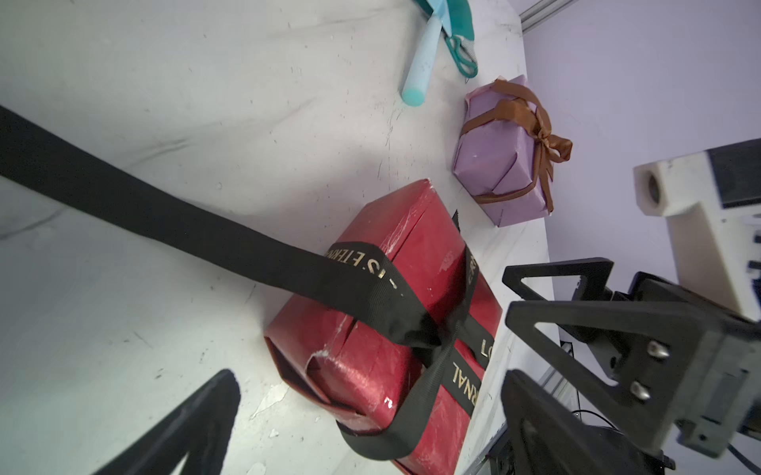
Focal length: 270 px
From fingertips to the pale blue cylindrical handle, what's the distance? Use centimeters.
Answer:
28.5
